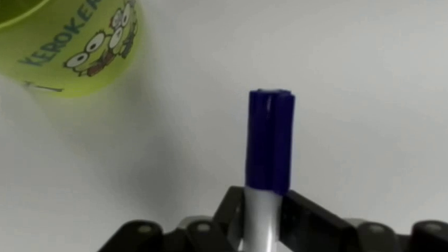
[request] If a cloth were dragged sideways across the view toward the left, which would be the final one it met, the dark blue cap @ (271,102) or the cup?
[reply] the cup
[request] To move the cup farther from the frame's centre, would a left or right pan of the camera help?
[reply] right
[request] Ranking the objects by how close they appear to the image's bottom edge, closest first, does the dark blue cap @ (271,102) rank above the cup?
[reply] yes
